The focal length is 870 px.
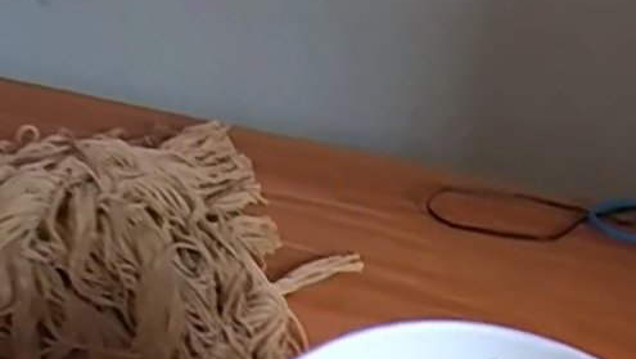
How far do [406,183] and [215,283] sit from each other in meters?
0.216

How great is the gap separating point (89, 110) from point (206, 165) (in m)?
0.194

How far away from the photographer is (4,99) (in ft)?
2.621

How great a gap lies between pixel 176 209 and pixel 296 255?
0.318 ft

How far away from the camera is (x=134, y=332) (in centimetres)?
48.1

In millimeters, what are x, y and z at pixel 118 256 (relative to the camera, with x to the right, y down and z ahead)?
(-116, 45, 497)

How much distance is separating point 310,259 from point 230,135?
163 mm

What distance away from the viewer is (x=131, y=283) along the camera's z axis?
49.2cm

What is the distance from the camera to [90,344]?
0.463 metres

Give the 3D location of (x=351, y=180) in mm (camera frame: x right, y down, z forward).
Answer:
(26, 1, 707)

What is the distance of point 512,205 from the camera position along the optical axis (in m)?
0.685

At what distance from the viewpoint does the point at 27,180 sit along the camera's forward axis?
0.502m

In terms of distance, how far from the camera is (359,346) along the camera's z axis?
0.314m

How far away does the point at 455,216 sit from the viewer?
0.671 meters

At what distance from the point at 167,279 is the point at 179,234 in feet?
0.183

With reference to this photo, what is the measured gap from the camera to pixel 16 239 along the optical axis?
483mm

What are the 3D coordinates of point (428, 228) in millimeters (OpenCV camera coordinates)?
(83, 37, 663)

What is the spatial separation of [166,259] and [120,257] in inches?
1.16
